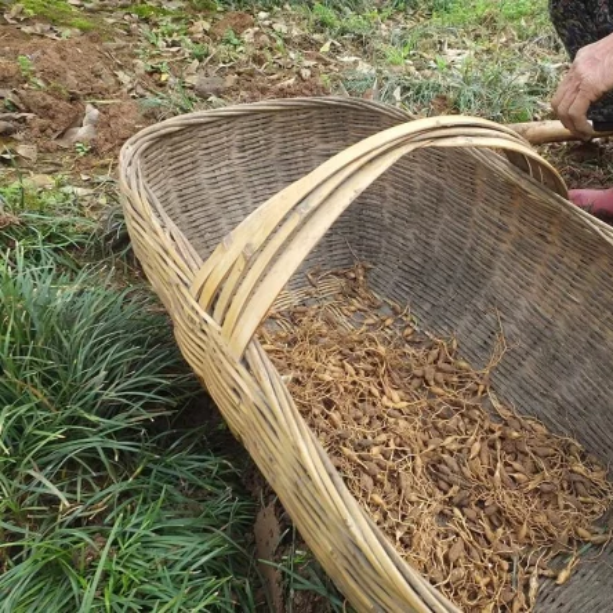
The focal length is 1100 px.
How wide do my fingers need to spread to hold the basket handle located at (315,213), in centimeters? about 5.2 centimeters
